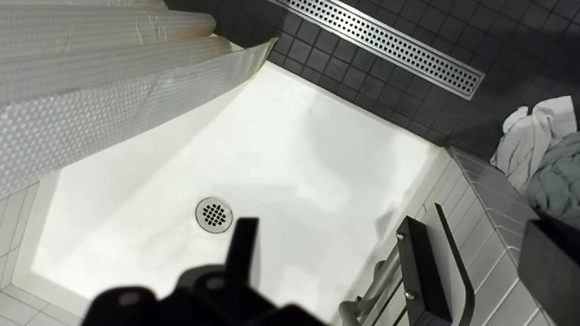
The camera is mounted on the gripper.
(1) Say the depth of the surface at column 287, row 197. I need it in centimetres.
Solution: 141.0 cm
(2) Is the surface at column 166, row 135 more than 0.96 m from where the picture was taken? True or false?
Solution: true
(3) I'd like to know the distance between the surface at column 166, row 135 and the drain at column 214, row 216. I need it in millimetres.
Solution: 279 mm
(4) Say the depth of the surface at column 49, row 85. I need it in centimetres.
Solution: 48.1 cm
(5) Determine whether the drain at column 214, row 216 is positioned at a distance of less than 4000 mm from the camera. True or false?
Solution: true
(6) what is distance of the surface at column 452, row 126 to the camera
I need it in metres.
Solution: 1.238 m
